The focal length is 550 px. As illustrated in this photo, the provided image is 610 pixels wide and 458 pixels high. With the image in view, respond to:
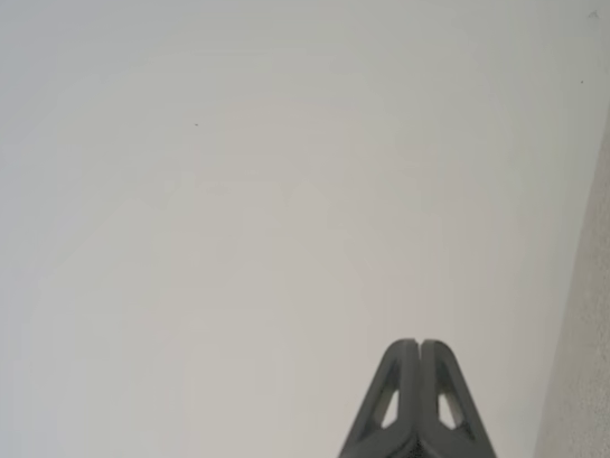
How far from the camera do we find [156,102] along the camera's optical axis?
0.60 metres

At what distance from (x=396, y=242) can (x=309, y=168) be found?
0.13 m

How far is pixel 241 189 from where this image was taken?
2.077 feet

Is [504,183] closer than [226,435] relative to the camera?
Yes

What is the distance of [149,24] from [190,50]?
1.71 inches

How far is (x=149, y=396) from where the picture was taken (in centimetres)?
75.2

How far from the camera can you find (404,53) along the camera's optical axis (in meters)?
0.56

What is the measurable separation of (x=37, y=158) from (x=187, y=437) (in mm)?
400

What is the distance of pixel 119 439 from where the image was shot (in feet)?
2.58

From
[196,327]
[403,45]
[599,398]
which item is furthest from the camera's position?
[196,327]

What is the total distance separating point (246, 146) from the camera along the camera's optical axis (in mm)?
613

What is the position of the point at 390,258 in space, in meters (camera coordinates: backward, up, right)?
(-0.650, -0.035, 0.100)

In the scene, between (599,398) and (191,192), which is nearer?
(599,398)

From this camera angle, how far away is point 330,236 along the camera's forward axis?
646 mm

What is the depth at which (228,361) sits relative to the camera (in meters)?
0.72

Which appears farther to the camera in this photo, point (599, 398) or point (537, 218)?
point (537, 218)

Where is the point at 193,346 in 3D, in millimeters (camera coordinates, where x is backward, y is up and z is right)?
(-717, -148, -137)

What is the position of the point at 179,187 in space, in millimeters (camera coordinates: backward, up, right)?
(-638, 44, -133)

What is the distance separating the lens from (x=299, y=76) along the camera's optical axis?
577mm

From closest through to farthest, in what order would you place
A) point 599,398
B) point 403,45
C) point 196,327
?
point 599,398, point 403,45, point 196,327

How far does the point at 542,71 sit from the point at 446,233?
0.21 meters

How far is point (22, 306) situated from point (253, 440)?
331 mm

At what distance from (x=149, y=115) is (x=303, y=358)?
0.34m
